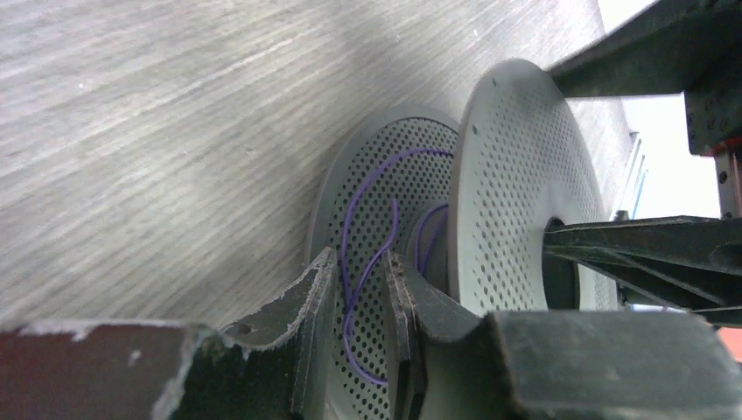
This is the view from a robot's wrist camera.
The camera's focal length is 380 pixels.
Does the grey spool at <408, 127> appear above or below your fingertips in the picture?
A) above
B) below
A)
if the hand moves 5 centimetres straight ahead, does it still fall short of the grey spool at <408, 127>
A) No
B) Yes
B)
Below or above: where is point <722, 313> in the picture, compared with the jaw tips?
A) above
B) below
B)
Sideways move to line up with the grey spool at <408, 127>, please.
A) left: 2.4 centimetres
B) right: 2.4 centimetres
B)
